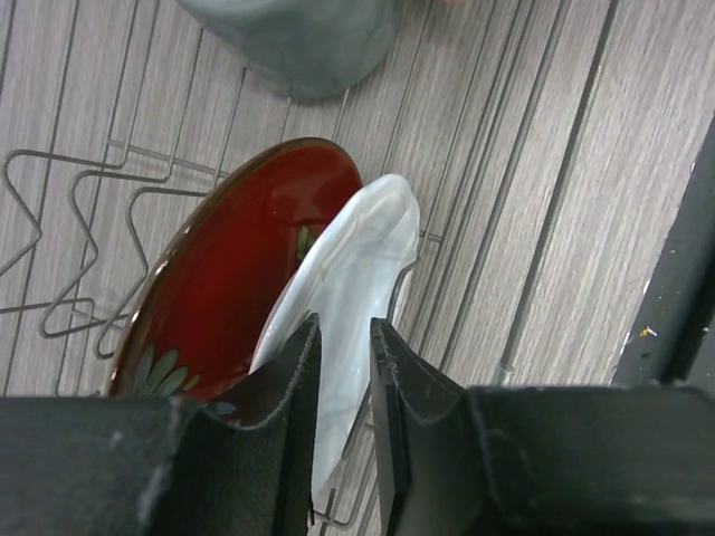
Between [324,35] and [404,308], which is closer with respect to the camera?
[324,35]

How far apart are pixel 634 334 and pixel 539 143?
11.2 centimetres

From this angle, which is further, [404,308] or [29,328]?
[29,328]

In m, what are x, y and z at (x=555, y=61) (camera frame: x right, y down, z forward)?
(0.102, -0.108, 0.224)

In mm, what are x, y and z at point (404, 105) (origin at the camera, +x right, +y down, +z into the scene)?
(25, -91, 240)

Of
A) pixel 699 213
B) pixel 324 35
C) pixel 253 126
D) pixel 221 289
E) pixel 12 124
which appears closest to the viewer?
pixel 221 289

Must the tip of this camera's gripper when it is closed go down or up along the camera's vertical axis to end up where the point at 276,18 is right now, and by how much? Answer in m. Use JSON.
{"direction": "up", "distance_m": 0.105}

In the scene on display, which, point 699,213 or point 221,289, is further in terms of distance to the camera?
point 699,213

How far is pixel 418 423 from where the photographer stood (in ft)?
0.138

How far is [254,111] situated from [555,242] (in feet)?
0.612

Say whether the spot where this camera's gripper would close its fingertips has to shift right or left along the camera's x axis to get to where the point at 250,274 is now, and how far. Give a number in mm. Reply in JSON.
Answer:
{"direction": "left", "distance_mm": 35}

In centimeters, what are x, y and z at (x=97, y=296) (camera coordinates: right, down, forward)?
(-17.5, 1.7, 29.2)

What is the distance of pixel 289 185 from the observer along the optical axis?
154 mm

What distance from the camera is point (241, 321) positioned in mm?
163

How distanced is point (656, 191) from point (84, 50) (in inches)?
13.66

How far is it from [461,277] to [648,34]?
0.497 feet

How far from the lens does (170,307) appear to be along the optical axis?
126mm

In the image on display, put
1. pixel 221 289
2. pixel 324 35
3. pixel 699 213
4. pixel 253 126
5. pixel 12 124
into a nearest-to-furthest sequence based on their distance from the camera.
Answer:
1. pixel 221 289
2. pixel 324 35
3. pixel 699 213
4. pixel 253 126
5. pixel 12 124

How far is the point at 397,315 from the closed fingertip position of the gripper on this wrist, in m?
0.098

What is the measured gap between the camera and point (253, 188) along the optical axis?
0.136 m

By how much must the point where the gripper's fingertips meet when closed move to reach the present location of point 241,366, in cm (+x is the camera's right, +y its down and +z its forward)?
(-4.4, 2.1, 2.7)

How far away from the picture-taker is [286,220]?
164 mm

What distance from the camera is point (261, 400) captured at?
0.078 m

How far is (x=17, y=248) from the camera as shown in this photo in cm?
30.2

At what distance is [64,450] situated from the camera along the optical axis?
32 mm

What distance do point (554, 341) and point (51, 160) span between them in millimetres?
335

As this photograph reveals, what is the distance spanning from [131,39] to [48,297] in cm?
18.1
